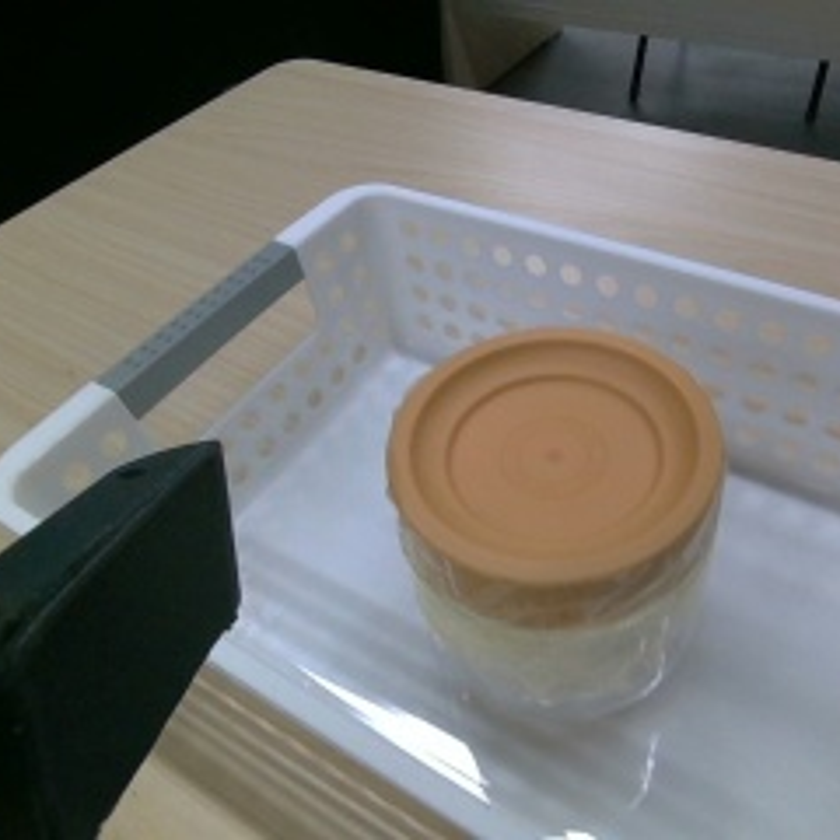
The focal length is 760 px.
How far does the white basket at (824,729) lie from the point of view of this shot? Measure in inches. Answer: It's 8.5 inches away.
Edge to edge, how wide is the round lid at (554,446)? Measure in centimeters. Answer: 7.7 centimeters or so.
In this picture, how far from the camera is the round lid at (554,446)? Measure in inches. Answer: The camera is 7.4 inches from the round lid at (554,446).
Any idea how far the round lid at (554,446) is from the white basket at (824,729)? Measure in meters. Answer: Around 0.116 meters, point to point.
